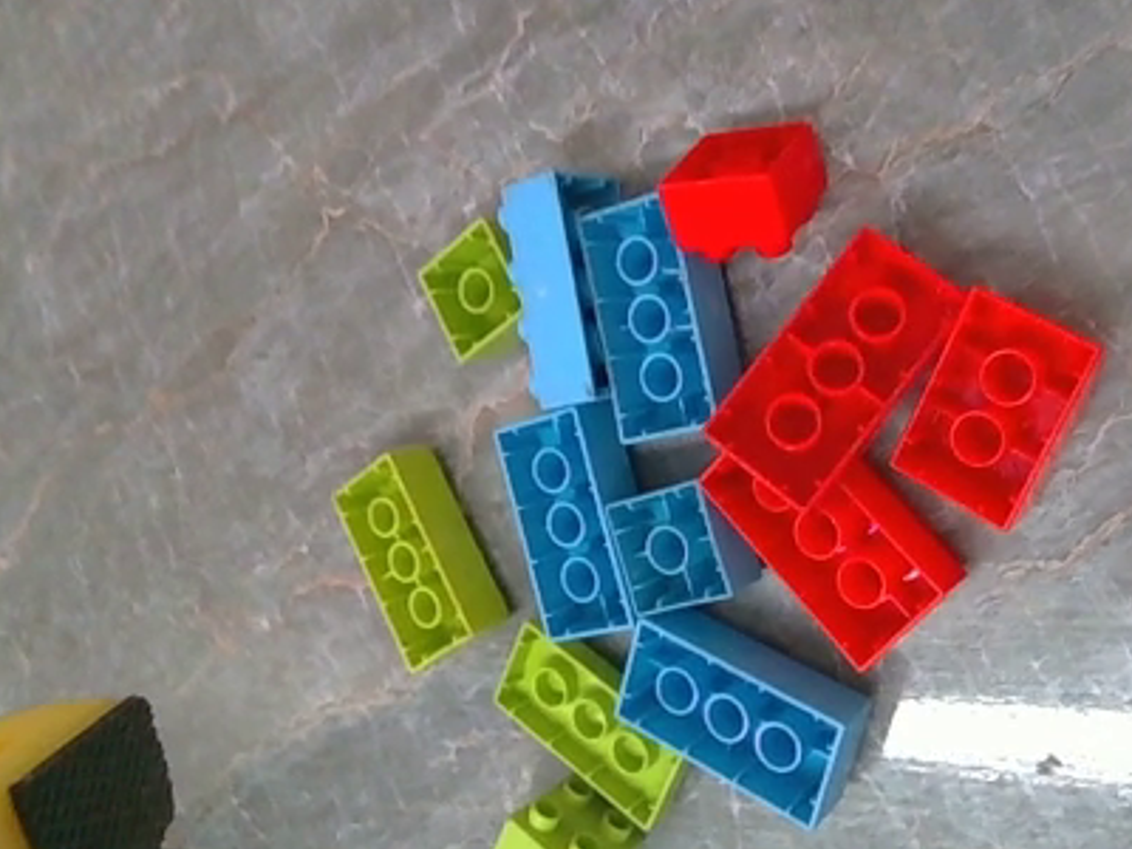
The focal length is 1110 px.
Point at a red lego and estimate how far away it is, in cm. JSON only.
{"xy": [1011, 377], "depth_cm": 25.4}
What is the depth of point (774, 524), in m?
0.29
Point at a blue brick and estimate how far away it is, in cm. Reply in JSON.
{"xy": [754, 717], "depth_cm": 29.1}
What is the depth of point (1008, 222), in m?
0.27
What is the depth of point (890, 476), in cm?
28.9
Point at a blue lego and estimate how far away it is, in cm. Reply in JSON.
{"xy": [564, 462], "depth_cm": 31.6}
